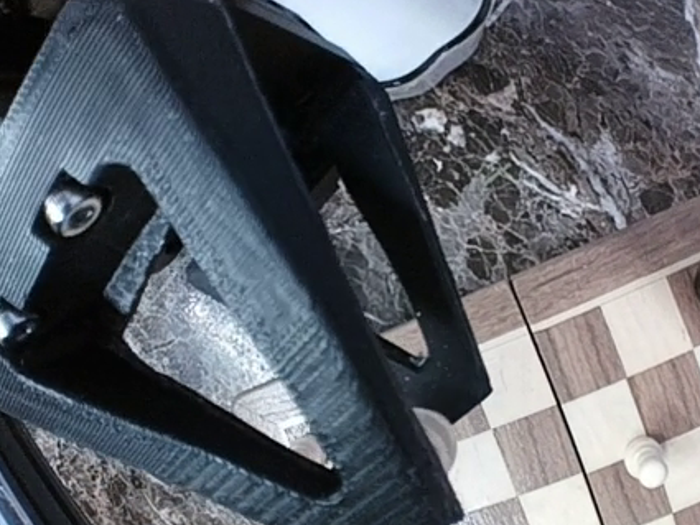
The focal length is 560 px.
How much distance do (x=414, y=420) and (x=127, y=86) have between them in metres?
0.052

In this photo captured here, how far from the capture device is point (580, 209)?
0.233 metres

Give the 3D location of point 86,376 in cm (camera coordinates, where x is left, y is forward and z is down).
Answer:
(3.8, 7.5, 1.6)

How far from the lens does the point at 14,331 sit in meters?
0.067

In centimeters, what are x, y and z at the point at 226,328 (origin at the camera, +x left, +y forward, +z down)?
(6.6, 29.3, 3.4)

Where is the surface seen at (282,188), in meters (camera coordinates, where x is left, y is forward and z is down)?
(0.007, 0.062, -0.008)

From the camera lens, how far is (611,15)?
0.232 meters

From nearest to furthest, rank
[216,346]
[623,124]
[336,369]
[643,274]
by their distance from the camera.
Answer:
[336,369]
[643,274]
[623,124]
[216,346]

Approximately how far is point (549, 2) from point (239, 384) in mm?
249

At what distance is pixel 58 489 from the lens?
0.339m

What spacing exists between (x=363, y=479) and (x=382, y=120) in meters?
0.075

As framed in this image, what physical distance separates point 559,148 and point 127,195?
0.710 ft

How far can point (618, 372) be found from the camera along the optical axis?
19.9 centimetres

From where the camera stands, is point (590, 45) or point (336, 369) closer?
point (336, 369)

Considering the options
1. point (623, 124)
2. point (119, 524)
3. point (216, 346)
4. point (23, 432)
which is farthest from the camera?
point (23, 432)

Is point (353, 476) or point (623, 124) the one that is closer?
point (353, 476)

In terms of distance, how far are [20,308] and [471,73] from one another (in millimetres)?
236

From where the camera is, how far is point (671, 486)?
187 millimetres

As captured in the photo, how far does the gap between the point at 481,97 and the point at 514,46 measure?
0.102 ft

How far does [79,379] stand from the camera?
0.242 feet

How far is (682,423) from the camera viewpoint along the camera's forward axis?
188mm

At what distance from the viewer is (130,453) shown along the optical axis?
0.072m

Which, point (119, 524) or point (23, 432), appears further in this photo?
point (23, 432)
